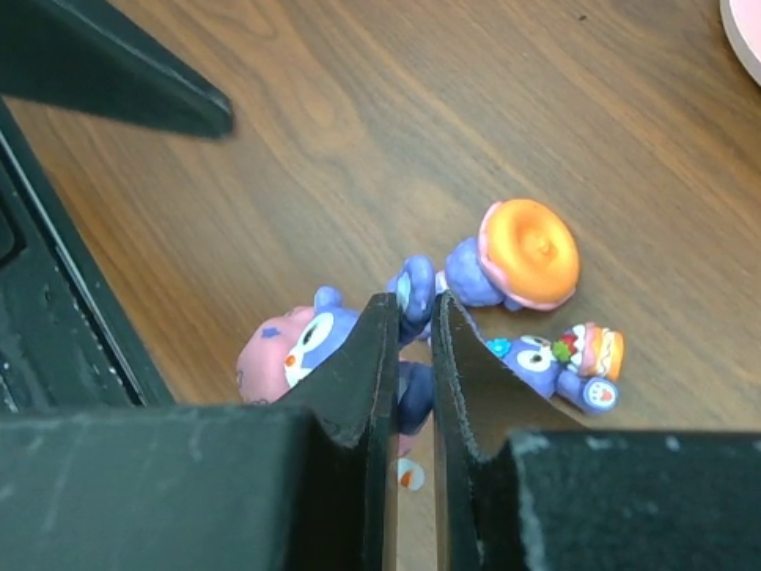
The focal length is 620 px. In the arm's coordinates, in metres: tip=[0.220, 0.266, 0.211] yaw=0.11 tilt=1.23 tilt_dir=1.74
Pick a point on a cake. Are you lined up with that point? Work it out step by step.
Cake: at (577, 361)
Spot straight below the gripper: (482, 386)
Offset right in the image ~ 0.049 m
Offset up in the image ~ 0.007 m
Image right, in the arm's axes = (cos(yaw), sin(yaw)) = (cos(0.11), sin(0.11)) = (0.994, 0.110)
Image up, in the arm's axes = (-sin(yaw), cos(yaw)) = (-0.110, 0.994)
Move = offset right * image right + offset up * image up = 0.049 * (0.994, 0.110) + 0.007 * (-0.110, 0.994) = (0.048, 0.012) m
Target = tip + move = (0.220, 0.266) + (0.048, 0.012) = (0.268, 0.278) m
Distance to move = sqrt(0.048**2 + 0.012**2) = 0.049 m
Lined up (within 0.02 m)? 0.049 >= 0.02, so no
